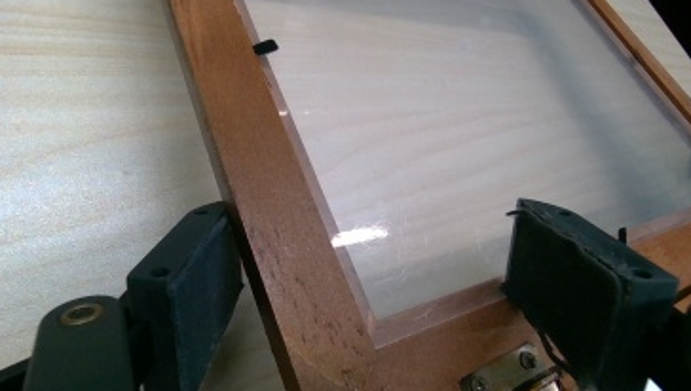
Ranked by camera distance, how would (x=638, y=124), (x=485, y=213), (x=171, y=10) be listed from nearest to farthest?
(x=171, y=10)
(x=485, y=213)
(x=638, y=124)

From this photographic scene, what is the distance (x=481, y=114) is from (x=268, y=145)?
0.154m

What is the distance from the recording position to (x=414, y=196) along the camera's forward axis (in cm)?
16.6

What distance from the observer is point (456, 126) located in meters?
0.199

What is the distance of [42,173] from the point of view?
0.354 feet

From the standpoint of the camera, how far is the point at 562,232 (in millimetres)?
78

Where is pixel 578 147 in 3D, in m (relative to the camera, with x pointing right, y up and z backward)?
(0.136, 0.028, -0.242)

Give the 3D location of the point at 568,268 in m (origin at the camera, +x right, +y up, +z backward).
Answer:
(0.041, -0.013, -0.076)

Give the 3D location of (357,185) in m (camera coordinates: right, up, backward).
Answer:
(0.005, 0.004, -0.155)

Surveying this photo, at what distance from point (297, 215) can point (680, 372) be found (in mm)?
67

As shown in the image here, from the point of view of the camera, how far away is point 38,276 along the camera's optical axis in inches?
3.84

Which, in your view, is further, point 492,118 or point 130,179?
point 492,118

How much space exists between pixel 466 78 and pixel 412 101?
0.156ft

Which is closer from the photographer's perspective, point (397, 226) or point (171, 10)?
point (171, 10)

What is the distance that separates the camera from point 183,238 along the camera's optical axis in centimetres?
7.4

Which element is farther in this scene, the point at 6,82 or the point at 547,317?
the point at 6,82

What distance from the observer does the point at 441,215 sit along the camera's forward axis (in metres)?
0.168

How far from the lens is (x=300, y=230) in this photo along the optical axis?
3.09 inches

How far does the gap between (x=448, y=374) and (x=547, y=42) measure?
10.82 inches

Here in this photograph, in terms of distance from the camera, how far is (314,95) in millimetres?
165

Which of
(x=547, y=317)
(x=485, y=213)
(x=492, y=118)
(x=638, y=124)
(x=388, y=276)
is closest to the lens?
(x=547, y=317)

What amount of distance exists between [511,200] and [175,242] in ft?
0.527
